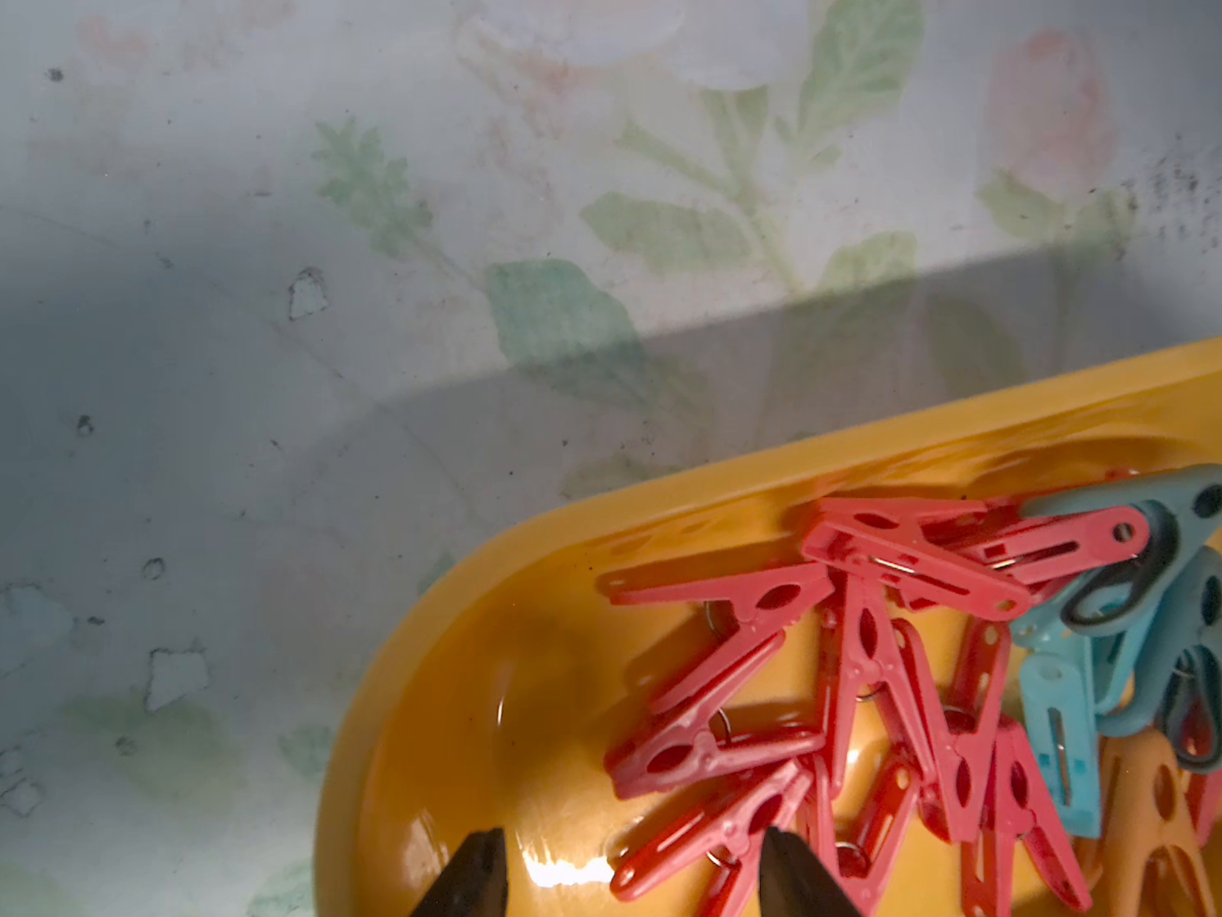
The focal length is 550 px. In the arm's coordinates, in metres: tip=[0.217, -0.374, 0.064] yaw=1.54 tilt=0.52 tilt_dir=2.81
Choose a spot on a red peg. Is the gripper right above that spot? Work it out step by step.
Red peg: at (772, 599)
Going straight down, the gripper lands at: (604, 735)
Offset right in the picture ≈ 0.043 m
Offset up in the picture ≈ 0.032 m
Picture right, in the arm's axes = (cos(yaw), sin(yaw)) = (cos(1.54), sin(1.54)) = (0.031, 1.000)
Picture up, in the arm's axes = (-sin(yaw), cos(yaw)) = (-1.000, 0.031)
Move = offset right × picture right + offset up × picture up = 0.043 × (0.031, 1.000) + 0.032 × (-1.000, 0.031) = (-0.031, 0.044) m
New position = tip + move = (0.217, -0.374) + (-0.031, 0.044) = (0.186, -0.330) m
Distance to move = √((-0.031)² + 0.044²) = 0.054 m
Lined up (within 0.02 m)? 0.054 ≥ 0.02, so no
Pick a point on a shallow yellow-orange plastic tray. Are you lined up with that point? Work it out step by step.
Shallow yellow-orange plastic tray: at (494, 708)
Going straight down, the gripper lands at: (604, 735)
Offset right in the picture ≈ -0.027 m
Offset up in the picture ≈ 0.008 m
Picture right, in the arm's axes = (cos(yaw), sin(yaw)) = (cos(1.54), sin(1.54)) = (0.031, 1.000)
Picture up, in the arm's axes = (-sin(yaw), cos(yaw)) = (-1.000, 0.031)
Move = offset right × picture right + offset up × picture up = -0.027 × (0.031, 1.000) + 0.008 × (-1.000, 0.031) = (-0.009, -0.027) m
New position = tip + move = (0.217, -0.374) + (-0.009, -0.027) = (0.208, -0.401) m
Distance to move = √((-0.009)² + (-0.027)²) = 0.028 m
Lined up (within 0.02 m)? 0.028 ≥ 0.02, so no
